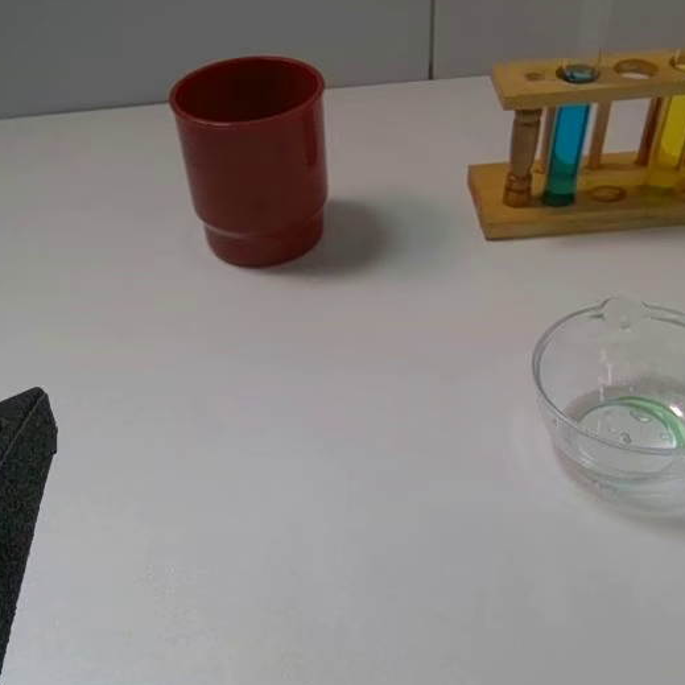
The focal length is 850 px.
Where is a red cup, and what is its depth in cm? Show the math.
Pixel: (250, 206)
Opposite edges: (245, 58), (251, 265)
Span in the image = sqrt((251 - 245)^2 + (265 - 58)^2) = 207 px
True span: about 11.5 cm
Depth = focal length * true span / span in the image = 850 * 11.5 / 207 = 47.2 cm
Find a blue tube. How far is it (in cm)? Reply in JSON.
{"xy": [572, 116], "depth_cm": 44.6}
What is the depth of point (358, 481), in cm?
37.0
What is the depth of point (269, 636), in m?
0.322
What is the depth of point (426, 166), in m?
0.537
